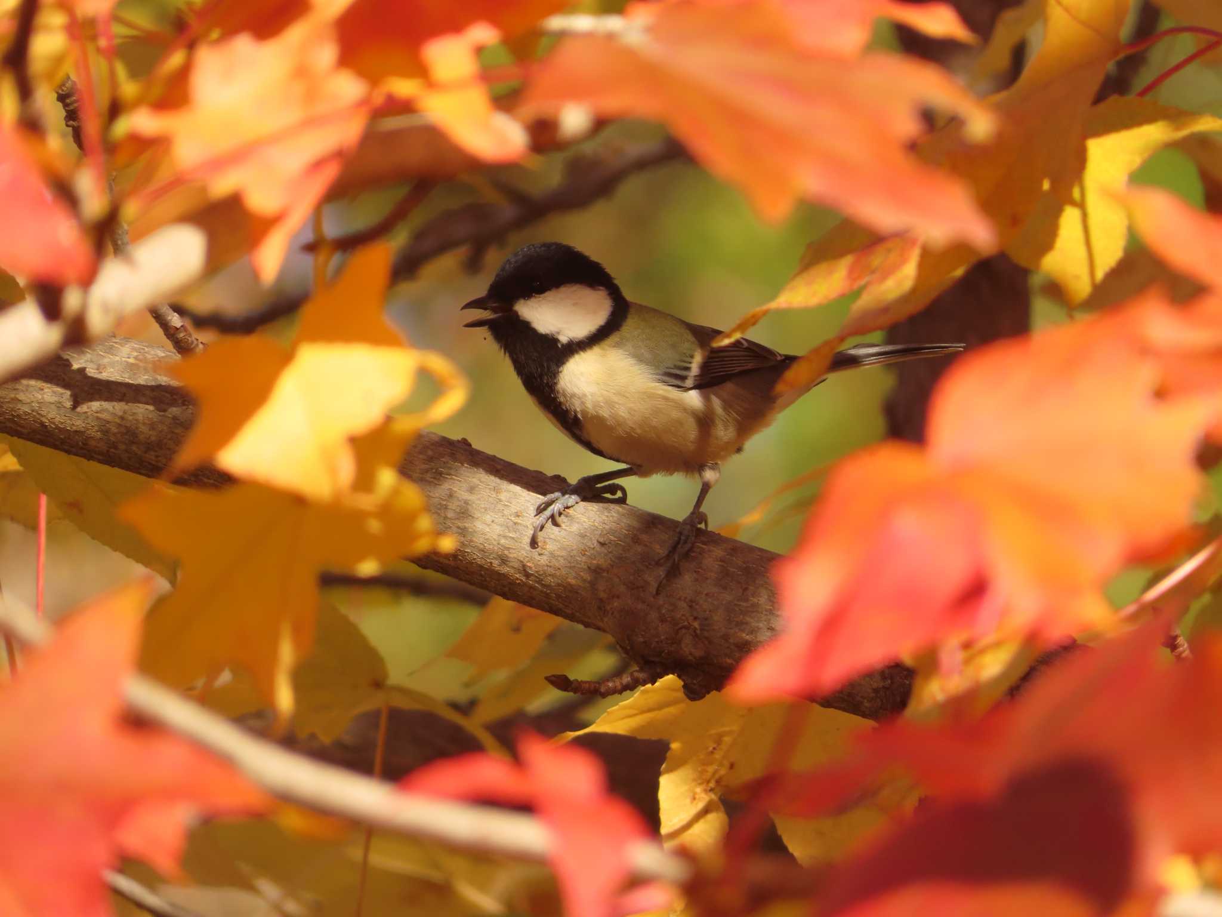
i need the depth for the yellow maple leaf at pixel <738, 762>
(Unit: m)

0.529 metres.

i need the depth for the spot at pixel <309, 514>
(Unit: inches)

16.7 inches.

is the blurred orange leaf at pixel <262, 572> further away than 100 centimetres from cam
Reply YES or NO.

NO.

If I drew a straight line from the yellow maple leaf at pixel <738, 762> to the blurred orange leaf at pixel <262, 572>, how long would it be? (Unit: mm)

169 millimetres.

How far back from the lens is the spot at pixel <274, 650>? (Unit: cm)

42.0 centimetres.

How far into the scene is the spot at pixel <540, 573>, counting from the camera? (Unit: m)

0.573 metres.

